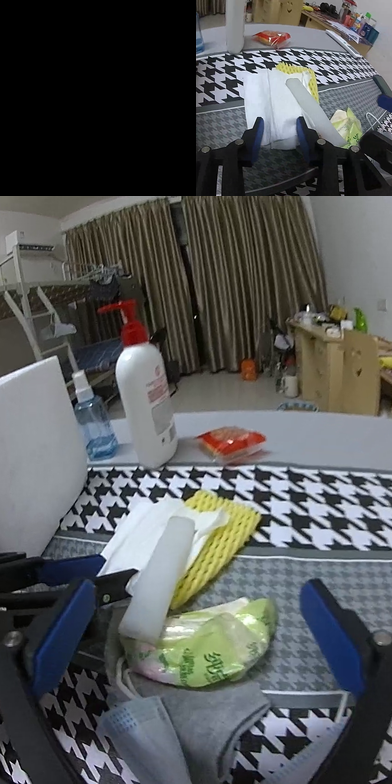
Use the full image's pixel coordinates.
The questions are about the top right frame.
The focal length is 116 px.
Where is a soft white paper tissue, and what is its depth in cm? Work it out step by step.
Position in the image: (271, 102)
Opposite edges: (244, 104), (303, 112)
Size in pixels = √((303 − 244)² + (112 − 104)²) = 60 px
Actual size ≈ 7.4 cm
Depth = focal length × actual size / size in pixels = 116 × 7.4 / 60 = 14.3 cm
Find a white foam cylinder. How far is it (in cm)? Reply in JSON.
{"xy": [313, 109], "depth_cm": 14.5}
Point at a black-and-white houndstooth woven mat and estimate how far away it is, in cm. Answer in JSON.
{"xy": [316, 59], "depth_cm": 25.8}
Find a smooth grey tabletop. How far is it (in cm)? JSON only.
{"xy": [307, 35], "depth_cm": 34.9}
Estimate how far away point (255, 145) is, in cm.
8.0
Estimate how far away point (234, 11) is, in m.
0.152
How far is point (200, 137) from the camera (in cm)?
10.5
